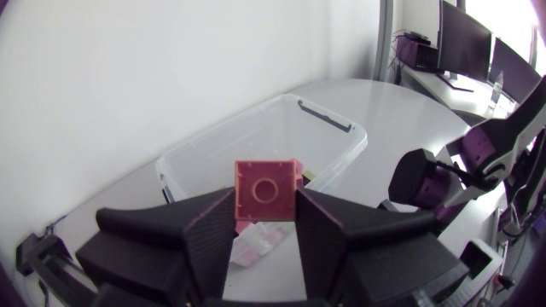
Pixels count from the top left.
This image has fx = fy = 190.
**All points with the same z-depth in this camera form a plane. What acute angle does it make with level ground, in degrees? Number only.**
46

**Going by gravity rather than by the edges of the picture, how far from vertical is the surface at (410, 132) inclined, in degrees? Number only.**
90

